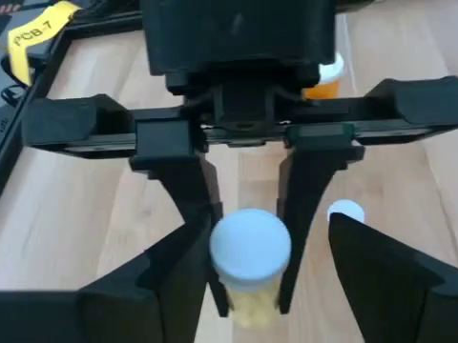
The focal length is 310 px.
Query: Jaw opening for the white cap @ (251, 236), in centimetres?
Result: About 2.5 centimetres across.
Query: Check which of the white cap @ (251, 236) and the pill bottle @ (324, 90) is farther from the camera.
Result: It's the pill bottle.
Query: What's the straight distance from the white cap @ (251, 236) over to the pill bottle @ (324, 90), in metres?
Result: About 0.231 metres apart.
